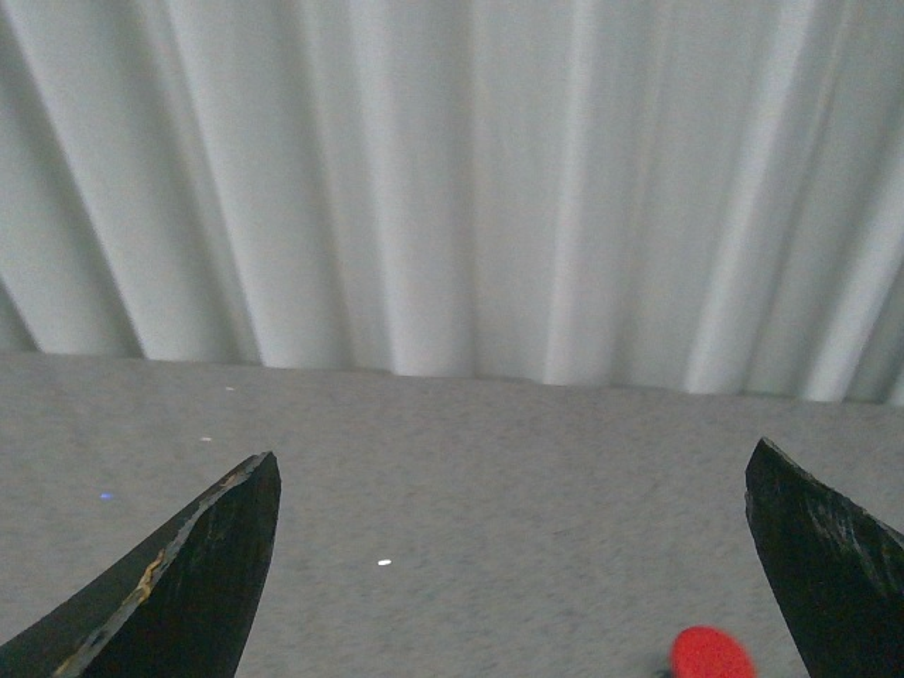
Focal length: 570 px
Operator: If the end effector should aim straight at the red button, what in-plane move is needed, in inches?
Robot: Slide 4.5 inches right and 7.8 inches down.
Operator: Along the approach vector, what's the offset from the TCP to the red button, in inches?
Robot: Still 3.3 inches.
